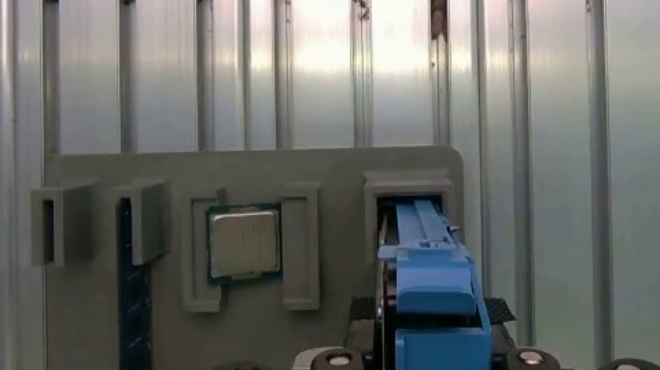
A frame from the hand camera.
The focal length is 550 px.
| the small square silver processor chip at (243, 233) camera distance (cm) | 25.7 |
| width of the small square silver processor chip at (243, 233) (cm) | 3.2 |
